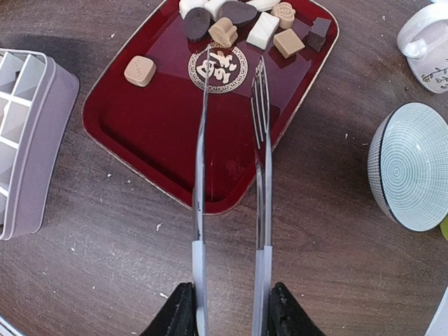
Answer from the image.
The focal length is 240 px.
left or right: which way does the mug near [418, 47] go to reach the red tray near [147, 126]?
left
Which way, up or down in the image, would the red tray near [147, 126] have to slide to end up at the mug?
up
In the camera view, which way is the red tray near [147, 126] from the bowl near [408, 152]: left or right?
left
